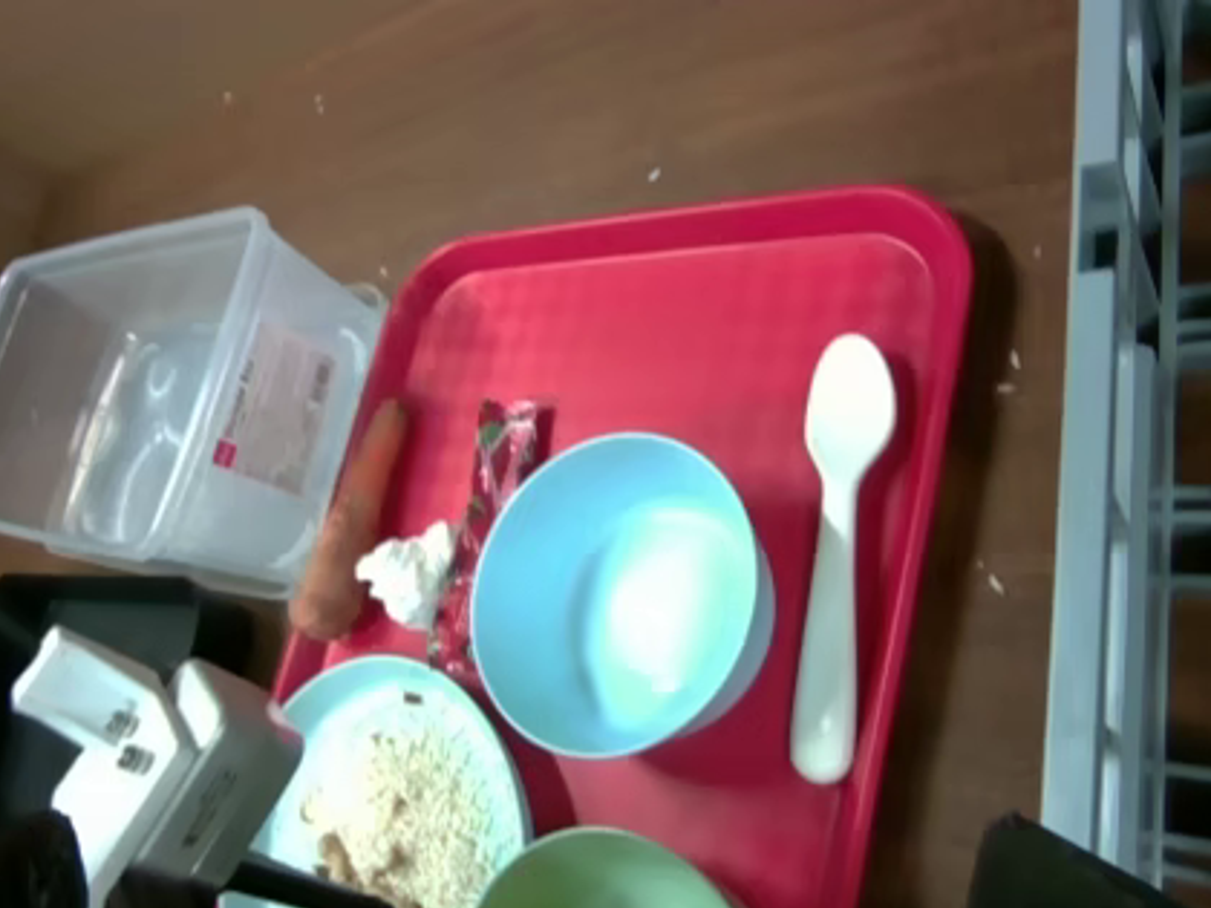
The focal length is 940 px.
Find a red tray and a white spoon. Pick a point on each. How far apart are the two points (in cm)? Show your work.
Red tray: pixel (655, 318), depth ~ 41.5 cm
White spoon: pixel (854, 387), depth ~ 33.5 cm
Difference across the image ~ 7.3 cm
Depth difference = 41.5 - 33.5 = 8.0 cm
Total distance = sqrt(difference across the image**2 + depth difference**2) = sqrt(7.3**2 + 8.0**2) = 10.8 cm
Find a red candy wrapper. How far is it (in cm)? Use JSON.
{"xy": [514, 422], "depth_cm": 43.5}
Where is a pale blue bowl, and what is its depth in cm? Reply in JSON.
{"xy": [624, 592], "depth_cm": 38.0}
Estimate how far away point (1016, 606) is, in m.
0.296
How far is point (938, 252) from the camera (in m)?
0.336
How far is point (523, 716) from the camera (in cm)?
34.4
